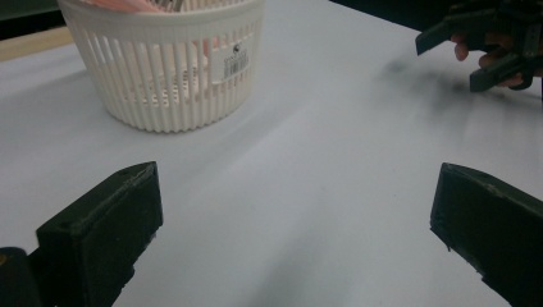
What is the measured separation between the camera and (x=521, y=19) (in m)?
0.287

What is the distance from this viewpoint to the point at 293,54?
0.386 meters

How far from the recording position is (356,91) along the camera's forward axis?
33.7 cm

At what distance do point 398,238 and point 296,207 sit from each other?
7.6 centimetres

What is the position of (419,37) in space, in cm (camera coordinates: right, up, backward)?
(18.3, 14.4, -34.2)

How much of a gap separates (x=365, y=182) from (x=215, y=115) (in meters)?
0.142

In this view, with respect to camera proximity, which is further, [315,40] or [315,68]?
[315,40]

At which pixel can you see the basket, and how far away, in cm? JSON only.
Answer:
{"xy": [163, 60], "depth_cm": 18.6}

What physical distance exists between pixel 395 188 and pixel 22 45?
0.460m

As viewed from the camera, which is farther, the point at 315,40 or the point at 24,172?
the point at 315,40

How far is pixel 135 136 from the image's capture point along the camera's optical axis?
237 millimetres

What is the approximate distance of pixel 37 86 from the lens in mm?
265

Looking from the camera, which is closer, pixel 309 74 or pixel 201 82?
pixel 201 82

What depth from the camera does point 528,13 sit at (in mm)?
282

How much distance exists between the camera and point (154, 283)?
0.157 meters

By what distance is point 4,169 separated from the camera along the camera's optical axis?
198 millimetres

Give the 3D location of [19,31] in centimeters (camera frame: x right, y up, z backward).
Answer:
(-139.4, 67.9, -153.2)

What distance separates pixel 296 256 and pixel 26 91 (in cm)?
28.7
